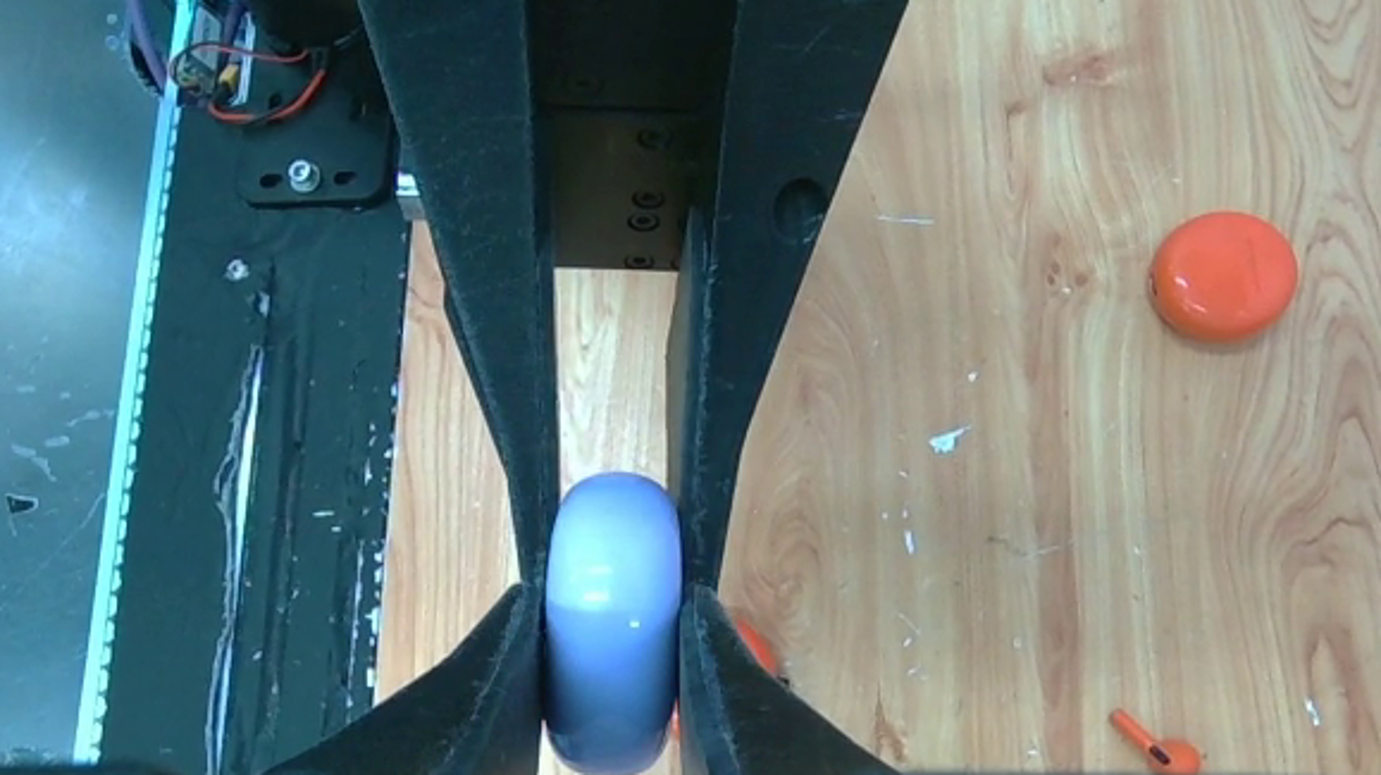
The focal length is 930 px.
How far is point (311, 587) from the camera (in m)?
0.39
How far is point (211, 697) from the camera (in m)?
0.38
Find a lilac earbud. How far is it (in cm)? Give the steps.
Pixel: (616, 544)
Endpoints: (547, 624), (676, 624)
Size in pixels = 676 - 547 = 129 px
Real size ≈ 1.8 cm
Distance = focal length · real size / size in pixels = 930 · 1.8 / 129 = 13.0 cm
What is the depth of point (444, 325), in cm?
39.9
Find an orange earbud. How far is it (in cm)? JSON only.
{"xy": [1172, 757], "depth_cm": 32.2}
